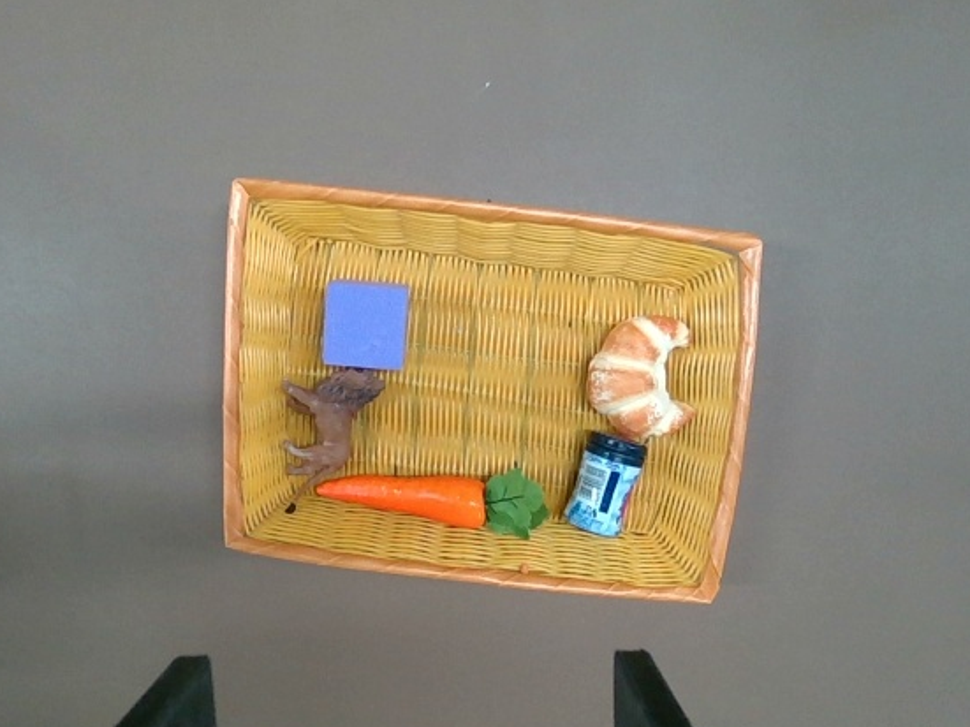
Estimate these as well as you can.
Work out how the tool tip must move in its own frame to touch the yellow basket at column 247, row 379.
0.148 m left; 0.045 m up; 0.361 m forward
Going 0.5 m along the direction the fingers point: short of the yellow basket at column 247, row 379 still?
no
